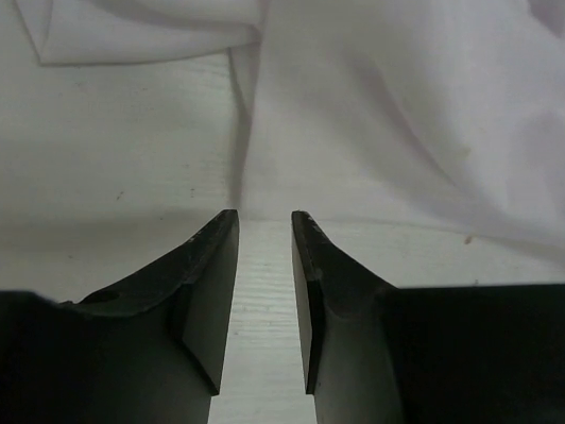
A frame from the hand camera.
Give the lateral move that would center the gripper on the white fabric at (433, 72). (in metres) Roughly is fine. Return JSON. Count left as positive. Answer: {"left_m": -0.07}
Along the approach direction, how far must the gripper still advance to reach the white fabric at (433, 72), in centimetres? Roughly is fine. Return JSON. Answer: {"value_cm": 5}
